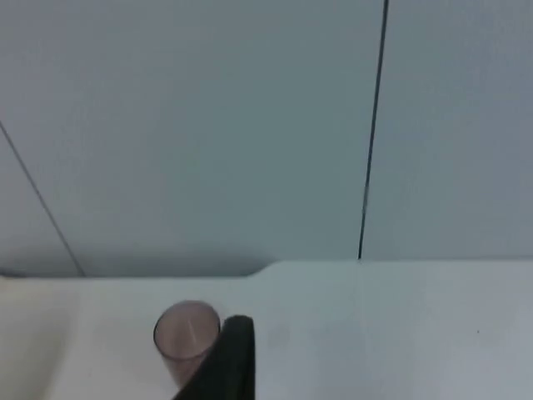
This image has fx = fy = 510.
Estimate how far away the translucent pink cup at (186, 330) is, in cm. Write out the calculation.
Real size: about 7.4 cm
Opposite edges: (165, 363), (205, 302)
Apparent size = sqrt((205 - 165)^2 + (363 - 302)^2) = 73 px
Distance from the camera = focal length * real size / apparent size = 510 * 7.4 / 73 = 51.7 cm
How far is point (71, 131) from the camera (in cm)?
56.0
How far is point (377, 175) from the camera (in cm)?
58.5
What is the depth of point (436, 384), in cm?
57.0
